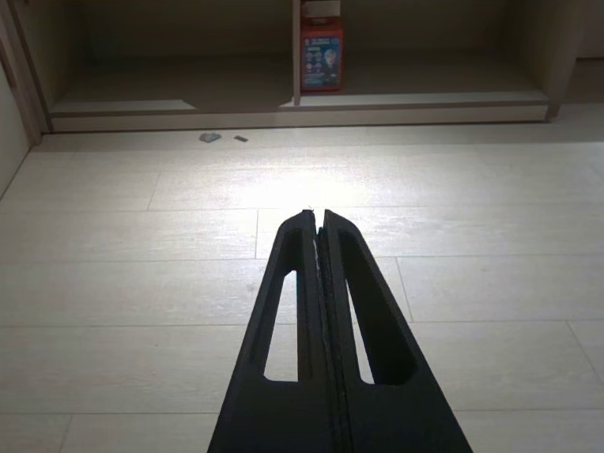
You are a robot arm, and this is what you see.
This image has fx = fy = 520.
Question: Which is farther away in this picture, pixel (379, 186) or pixel (90, 359)?
Answer: Pixel (379, 186)

Question: Please determine how far apart pixel (6, 62) and pixel (185, 200) are.
Answer: 2.1 feet

Question: Does pixel (185, 200) sit beyond the 10 feet mark from the camera? Write 1 for yes and 0 for no.
Answer: 0

